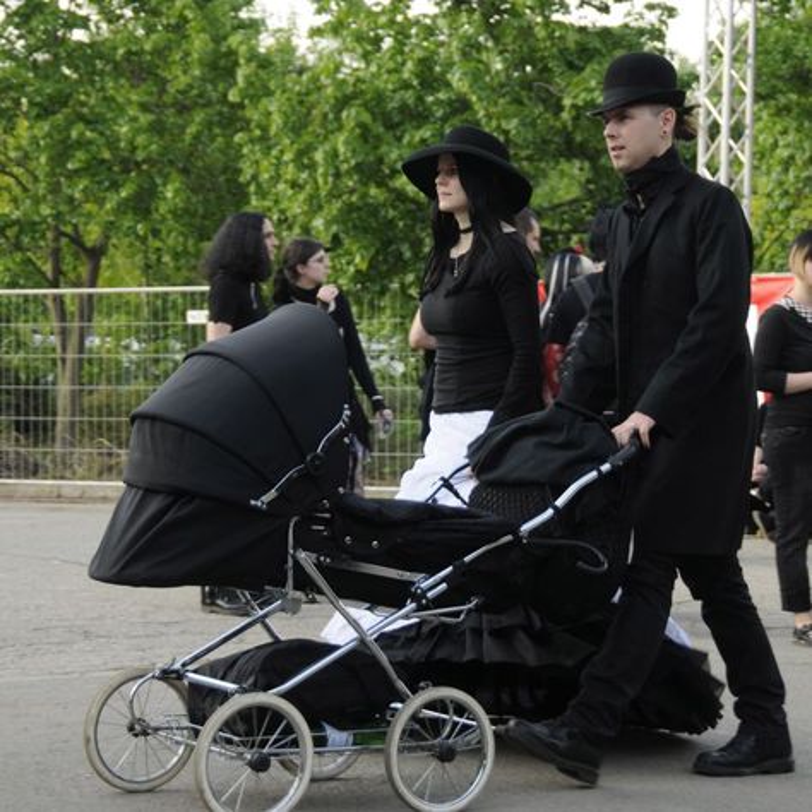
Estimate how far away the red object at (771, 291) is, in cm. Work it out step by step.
Edges: (761, 273), (761, 313)
Physical span ≈ 28.3 cm
Apparent span = 313 − 273 = 40 px
Focal length ≈ 2020 px
Depth = focal length × physical span / apparent span = 2020 × 28.3 / 40 = 1429.2 cm
